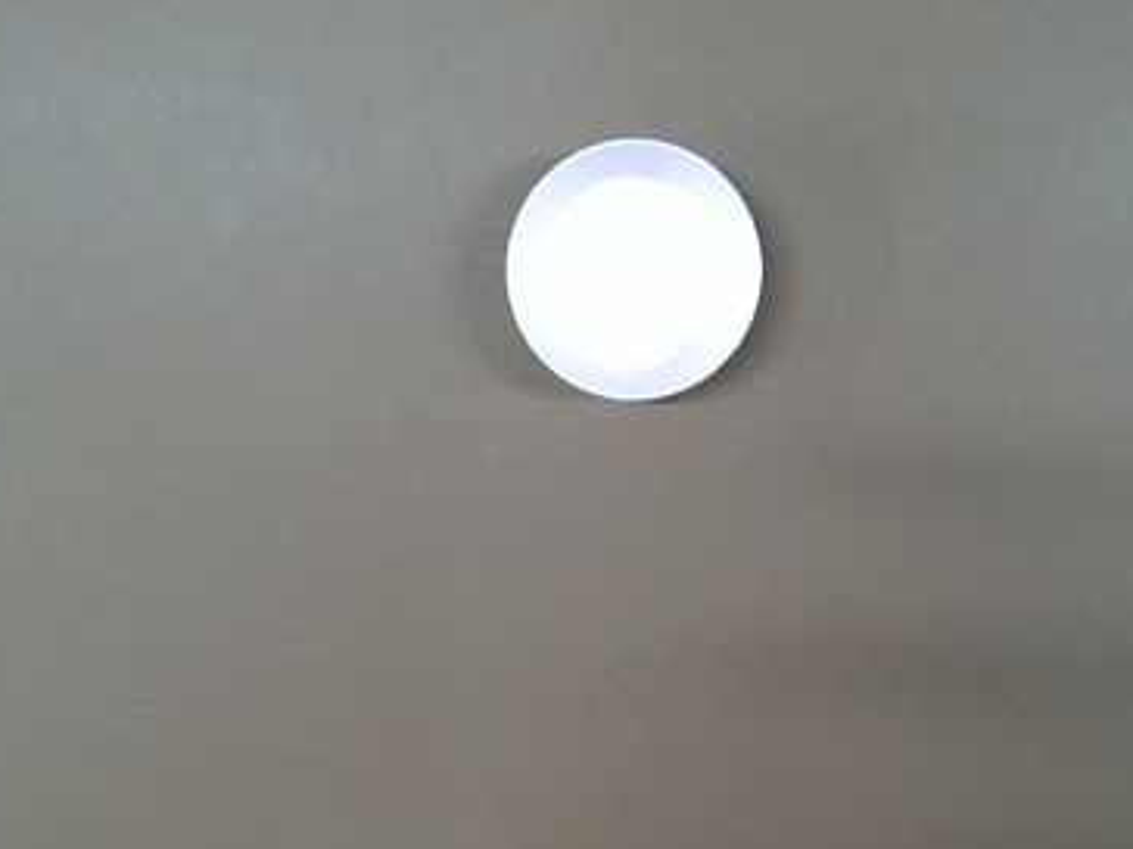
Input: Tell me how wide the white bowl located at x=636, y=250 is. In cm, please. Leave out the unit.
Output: 12.3
